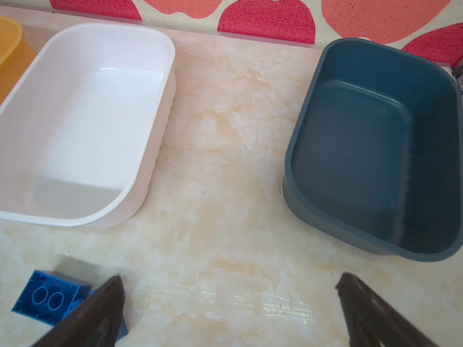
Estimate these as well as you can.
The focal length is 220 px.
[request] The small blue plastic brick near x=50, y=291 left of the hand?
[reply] Yes
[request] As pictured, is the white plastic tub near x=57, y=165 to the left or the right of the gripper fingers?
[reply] Left
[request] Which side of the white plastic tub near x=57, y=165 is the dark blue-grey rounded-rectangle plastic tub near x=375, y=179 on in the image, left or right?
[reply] Right
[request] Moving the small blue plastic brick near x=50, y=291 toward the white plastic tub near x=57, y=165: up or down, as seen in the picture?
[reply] Up
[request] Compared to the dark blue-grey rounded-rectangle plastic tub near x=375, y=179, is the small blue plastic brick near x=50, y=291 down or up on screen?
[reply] Down
